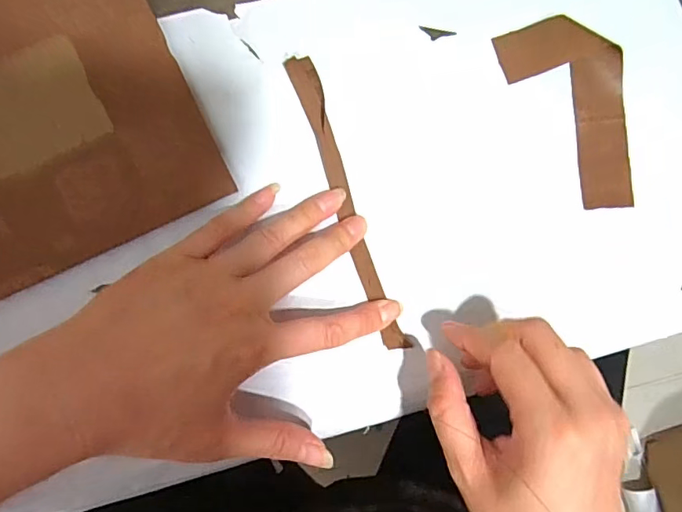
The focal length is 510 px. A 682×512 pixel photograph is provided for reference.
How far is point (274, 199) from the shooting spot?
0.959ft

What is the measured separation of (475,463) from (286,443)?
9.5 centimetres

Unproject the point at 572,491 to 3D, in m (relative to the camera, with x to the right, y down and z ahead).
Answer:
(0.100, 0.101, 0.217)

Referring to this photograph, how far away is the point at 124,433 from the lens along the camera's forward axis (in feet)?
0.723

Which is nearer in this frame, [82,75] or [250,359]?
[250,359]

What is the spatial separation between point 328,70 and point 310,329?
153mm

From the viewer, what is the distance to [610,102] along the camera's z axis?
0.313 meters

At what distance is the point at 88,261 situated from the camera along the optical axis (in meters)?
0.283

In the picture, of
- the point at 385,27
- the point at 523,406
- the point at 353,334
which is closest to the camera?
the point at 523,406

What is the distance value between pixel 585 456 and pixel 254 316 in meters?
0.163

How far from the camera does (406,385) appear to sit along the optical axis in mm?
293

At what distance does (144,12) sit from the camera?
29.8 cm

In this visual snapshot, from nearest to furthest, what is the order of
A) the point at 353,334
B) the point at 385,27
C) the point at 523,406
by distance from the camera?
the point at 523,406, the point at 353,334, the point at 385,27

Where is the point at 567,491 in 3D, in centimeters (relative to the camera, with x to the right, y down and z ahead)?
(9.7, 10.1, 21.6)

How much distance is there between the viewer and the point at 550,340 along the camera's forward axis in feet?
0.789

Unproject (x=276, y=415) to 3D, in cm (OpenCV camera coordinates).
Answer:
(-3.6, 9.0, 28.6)

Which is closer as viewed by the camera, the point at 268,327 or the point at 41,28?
the point at 268,327

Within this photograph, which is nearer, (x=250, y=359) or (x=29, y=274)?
(x=250, y=359)

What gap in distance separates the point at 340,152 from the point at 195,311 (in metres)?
0.126

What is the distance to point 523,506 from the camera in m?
0.220

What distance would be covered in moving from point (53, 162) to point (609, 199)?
326 mm

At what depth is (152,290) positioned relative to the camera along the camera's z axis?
245mm

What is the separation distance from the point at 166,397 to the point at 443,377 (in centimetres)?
13.4
